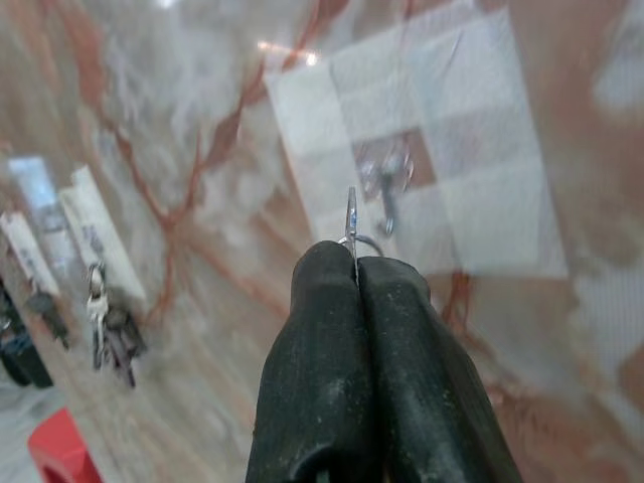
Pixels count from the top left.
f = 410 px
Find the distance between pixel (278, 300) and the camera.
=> Close to 23.1 cm.
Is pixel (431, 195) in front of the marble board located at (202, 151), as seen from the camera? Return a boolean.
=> True
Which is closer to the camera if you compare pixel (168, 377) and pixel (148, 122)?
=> Pixel (148, 122) is nearer.
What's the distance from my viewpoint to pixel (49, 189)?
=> Close to 38.2 cm.
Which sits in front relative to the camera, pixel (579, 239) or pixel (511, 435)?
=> Pixel (579, 239) is nearer.
